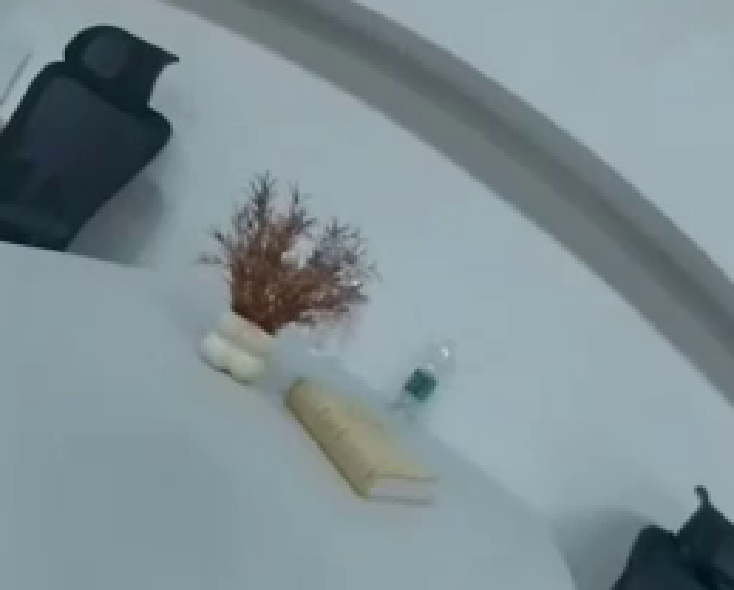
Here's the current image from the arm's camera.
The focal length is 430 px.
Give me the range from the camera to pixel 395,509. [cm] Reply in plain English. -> Along the camera's viewing axis, pixel 395,509 is 50.2 centimeters out.
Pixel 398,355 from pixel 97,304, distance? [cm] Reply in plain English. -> A string stretched from pixel 398,355 to pixel 97,304 would measure 66.8 centimeters.
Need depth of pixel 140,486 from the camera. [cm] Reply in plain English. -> From where the picture was taken, pixel 140,486 is about 29.4 centimeters away.
